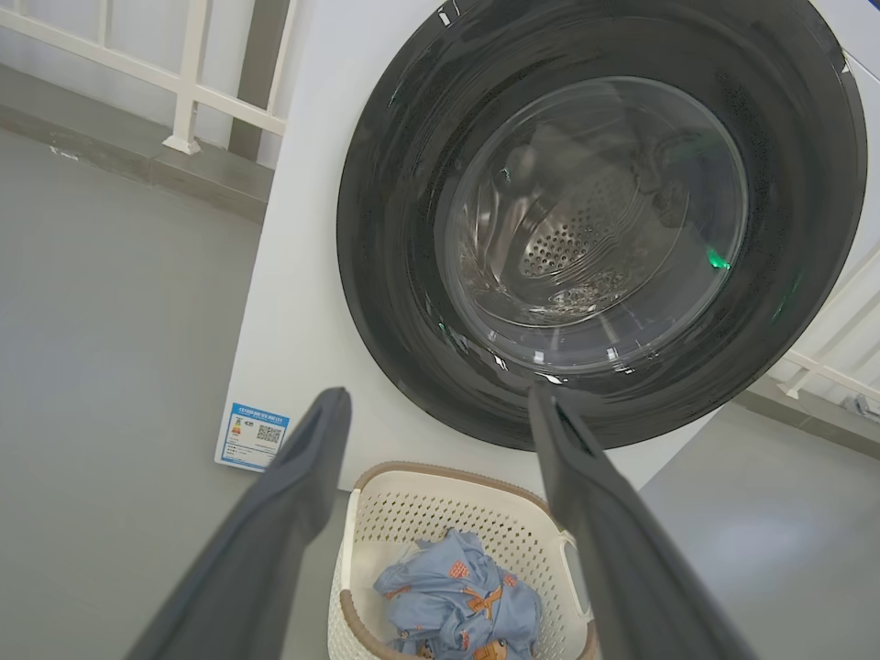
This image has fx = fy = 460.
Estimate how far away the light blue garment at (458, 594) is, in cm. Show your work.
Physical size ≈ 17.6 cm
Opposite edges: (381, 594), (537, 594)
Size in pixels = 537 - 381 = 156 px
Distance from the camera = focal length × physical size / size in pixels = 460 × 17.6 / 156 = 51.9 cm
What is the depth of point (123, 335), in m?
0.705
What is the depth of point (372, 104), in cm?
34.7
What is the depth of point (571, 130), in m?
0.414
